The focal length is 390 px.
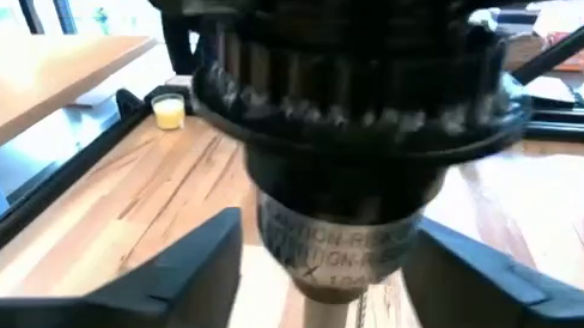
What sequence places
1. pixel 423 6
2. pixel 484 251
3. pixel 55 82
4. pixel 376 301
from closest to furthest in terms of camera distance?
pixel 423 6 → pixel 484 251 → pixel 376 301 → pixel 55 82

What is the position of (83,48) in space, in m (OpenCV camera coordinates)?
(-0.447, -0.247, 0.804)

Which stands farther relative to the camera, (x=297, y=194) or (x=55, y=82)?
(x=55, y=82)

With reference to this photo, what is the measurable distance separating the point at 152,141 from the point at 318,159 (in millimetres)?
585

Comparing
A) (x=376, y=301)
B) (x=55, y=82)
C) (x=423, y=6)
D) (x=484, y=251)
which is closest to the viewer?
(x=423, y=6)

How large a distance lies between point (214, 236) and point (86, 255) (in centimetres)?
37.8

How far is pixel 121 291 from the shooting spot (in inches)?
2.43

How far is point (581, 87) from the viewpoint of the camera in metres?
0.653

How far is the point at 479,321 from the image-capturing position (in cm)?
6.8

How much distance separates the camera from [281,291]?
1.174 feet

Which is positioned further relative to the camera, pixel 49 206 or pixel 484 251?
pixel 49 206

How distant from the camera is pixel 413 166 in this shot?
0.199 ft

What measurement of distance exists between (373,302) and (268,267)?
104mm

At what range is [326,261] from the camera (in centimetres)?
7.7

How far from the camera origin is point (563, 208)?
1.460ft

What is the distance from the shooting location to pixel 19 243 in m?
0.414

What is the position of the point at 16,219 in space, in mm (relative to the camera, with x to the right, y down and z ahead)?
(-317, 64, 429)

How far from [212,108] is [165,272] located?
0.031 metres

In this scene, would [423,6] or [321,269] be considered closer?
[423,6]

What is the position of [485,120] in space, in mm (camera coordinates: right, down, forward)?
(30, -7, 61)

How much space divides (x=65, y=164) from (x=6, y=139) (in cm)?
9.0

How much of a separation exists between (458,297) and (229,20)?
6.5cm

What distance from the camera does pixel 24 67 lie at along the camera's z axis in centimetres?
71.3
